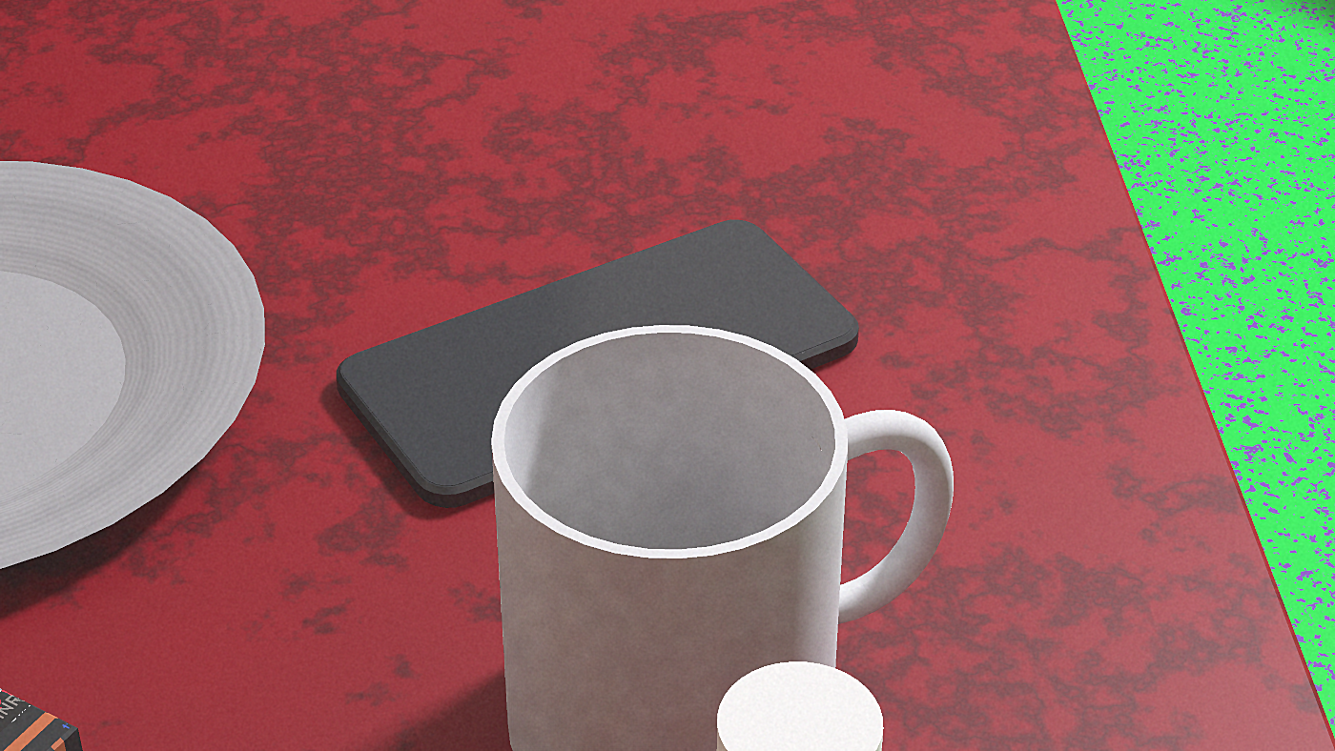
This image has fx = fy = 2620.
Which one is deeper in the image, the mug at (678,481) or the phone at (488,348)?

the phone

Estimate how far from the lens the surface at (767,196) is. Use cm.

about 87.9 centimetres

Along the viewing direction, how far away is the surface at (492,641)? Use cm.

about 71.9 centimetres

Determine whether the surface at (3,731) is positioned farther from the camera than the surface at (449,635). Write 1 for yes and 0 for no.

0

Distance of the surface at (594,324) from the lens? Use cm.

about 81.3 centimetres

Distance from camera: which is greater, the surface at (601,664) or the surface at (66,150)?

the surface at (66,150)

